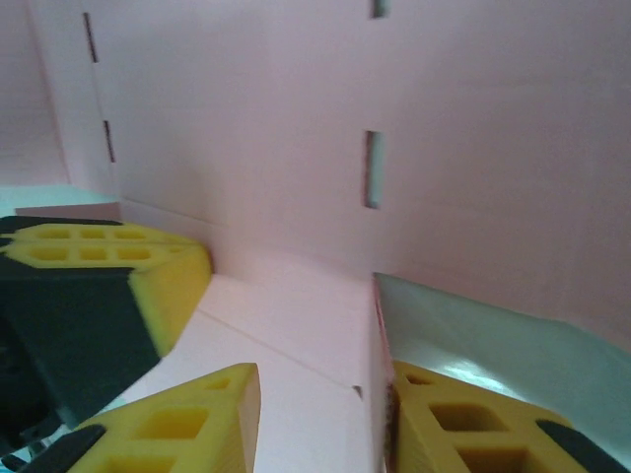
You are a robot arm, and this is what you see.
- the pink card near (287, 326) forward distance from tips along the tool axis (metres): 0.041
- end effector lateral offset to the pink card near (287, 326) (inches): left 0.4
